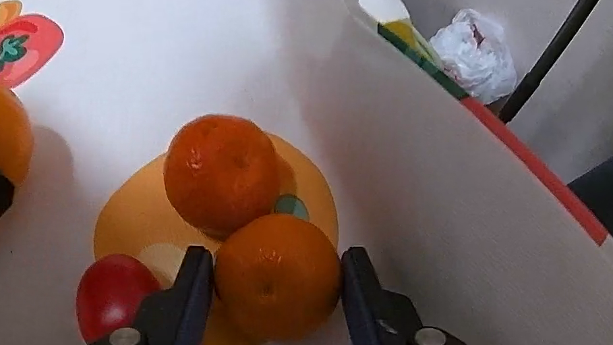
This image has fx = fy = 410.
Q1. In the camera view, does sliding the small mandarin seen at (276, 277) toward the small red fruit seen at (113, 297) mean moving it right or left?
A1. left

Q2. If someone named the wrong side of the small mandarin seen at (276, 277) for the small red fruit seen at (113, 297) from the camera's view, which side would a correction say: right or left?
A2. left

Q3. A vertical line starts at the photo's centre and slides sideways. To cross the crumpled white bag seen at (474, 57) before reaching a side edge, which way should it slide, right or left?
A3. right

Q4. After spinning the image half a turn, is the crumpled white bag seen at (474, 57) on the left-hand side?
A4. yes

